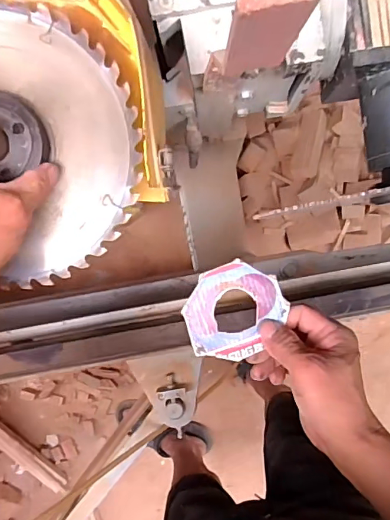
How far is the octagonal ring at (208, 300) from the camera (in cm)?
40.2
